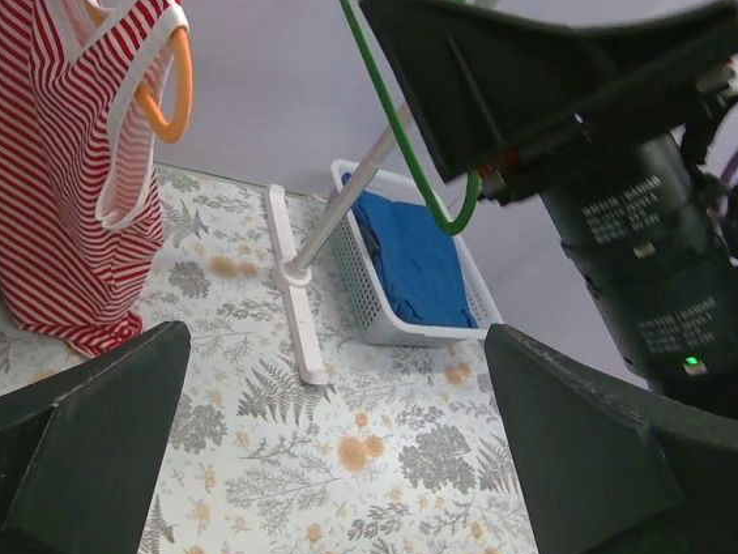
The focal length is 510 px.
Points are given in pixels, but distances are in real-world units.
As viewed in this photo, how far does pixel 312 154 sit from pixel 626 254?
73.6cm

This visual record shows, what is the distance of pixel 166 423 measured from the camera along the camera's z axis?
0.13m

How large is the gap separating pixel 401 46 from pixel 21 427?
0.570 ft

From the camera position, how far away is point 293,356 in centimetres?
70.8

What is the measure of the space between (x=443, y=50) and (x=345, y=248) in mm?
664

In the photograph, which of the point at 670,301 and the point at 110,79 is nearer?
the point at 670,301

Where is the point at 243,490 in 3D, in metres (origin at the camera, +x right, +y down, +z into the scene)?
(-0.138, 0.234, 0.554)

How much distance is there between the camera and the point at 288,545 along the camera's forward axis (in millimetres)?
548

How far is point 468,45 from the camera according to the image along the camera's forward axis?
0.18m

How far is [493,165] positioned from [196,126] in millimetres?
678

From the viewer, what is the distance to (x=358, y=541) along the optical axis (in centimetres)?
60.1

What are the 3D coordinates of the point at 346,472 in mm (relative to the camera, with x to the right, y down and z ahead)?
(-28, 247, 647)

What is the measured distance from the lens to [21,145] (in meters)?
0.41

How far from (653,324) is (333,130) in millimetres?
718

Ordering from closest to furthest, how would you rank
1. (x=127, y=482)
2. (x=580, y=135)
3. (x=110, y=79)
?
(x=127, y=482), (x=580, y=135), (x=110, y=79)

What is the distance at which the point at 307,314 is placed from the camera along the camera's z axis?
744 mm

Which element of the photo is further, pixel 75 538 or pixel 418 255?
pixel 418 255

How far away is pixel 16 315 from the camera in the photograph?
0.51 metres

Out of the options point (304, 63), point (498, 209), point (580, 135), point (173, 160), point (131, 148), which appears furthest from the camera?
point (498, 209)

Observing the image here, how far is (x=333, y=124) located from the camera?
0.85 meters

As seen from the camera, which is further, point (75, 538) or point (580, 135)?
point (580, 135)

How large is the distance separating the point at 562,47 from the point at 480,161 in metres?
0.05

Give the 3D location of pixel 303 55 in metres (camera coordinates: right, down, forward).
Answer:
(-0.095, -0.322, 0.736)
